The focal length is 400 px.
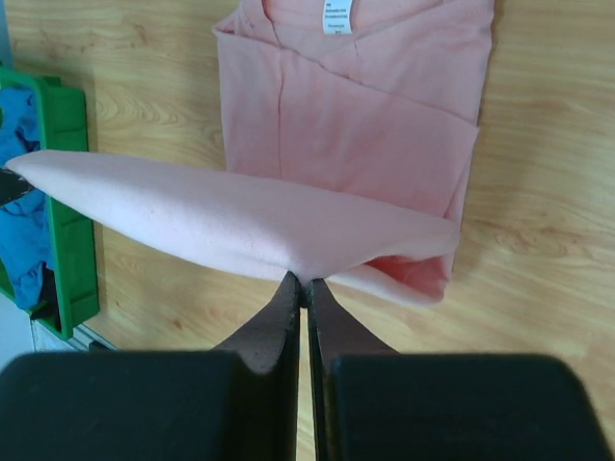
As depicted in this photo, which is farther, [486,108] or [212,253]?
[486,108]

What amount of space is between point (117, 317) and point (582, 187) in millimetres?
615

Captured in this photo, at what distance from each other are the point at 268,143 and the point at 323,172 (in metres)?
0.063

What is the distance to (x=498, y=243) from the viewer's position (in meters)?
0.292

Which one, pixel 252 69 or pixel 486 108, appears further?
pixel 252 69

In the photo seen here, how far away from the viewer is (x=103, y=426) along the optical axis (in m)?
0.031

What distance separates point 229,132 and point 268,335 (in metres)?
0.339

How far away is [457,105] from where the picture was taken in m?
0.280

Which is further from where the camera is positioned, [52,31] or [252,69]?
[52,31]

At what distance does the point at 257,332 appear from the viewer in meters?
0.087

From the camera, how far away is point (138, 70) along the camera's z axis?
0.442 metres

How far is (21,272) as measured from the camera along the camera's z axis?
0.618 m

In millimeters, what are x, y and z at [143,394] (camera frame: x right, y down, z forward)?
(-13, 13, 32)

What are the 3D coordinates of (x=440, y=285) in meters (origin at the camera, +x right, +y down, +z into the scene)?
(0.104, 0.042, 0.313)

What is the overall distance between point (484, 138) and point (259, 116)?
0.648 feet

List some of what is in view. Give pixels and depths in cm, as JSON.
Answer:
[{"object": "white neck label", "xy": [339, 9], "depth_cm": 29.7}]

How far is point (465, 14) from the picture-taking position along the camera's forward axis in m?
0.261

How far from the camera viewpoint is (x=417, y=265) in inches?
12.33
